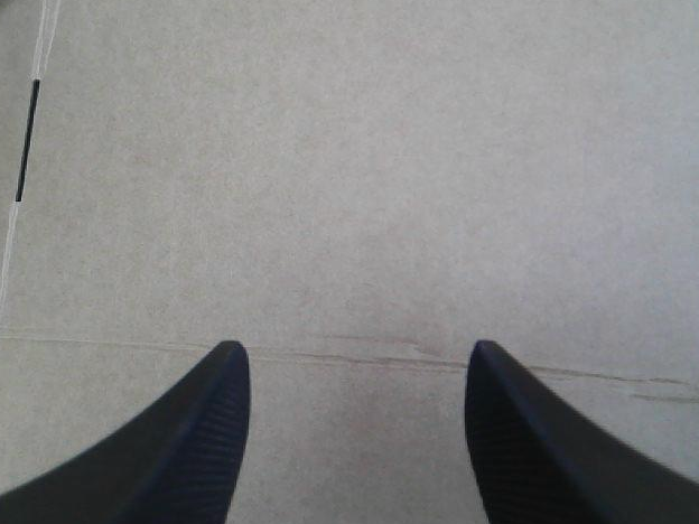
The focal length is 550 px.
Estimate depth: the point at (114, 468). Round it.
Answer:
7 cm
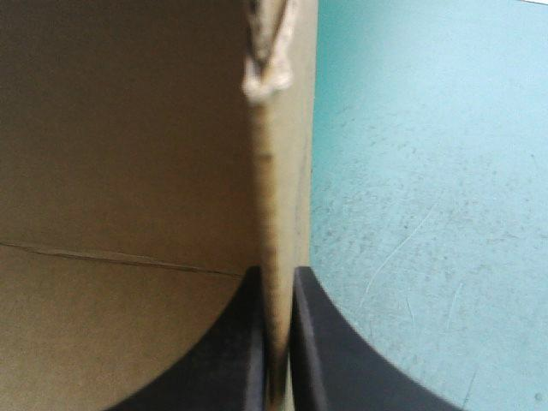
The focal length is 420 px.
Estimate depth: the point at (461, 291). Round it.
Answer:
26 cm
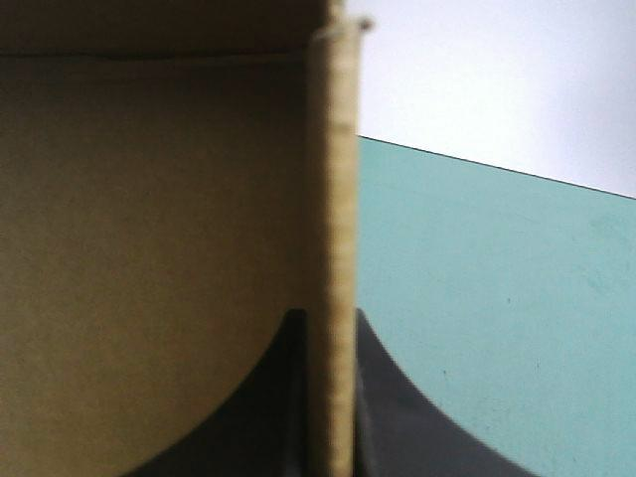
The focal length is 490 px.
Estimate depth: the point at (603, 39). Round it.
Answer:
58 cm
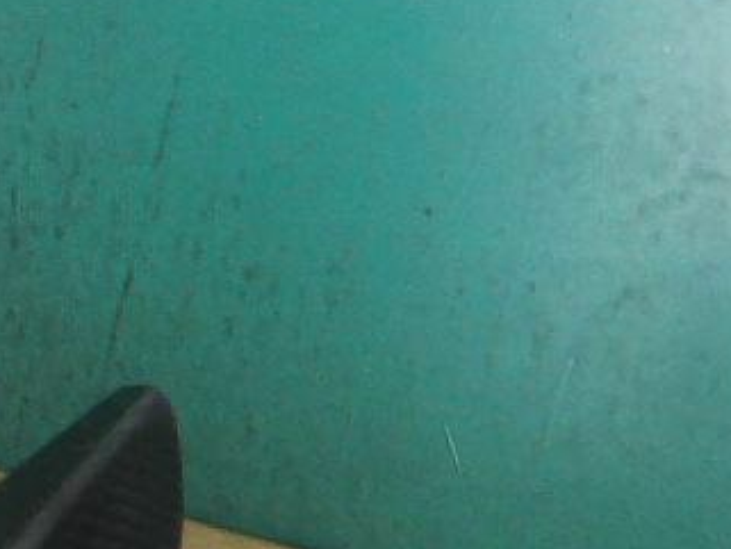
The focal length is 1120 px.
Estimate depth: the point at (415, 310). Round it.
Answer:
27 cm
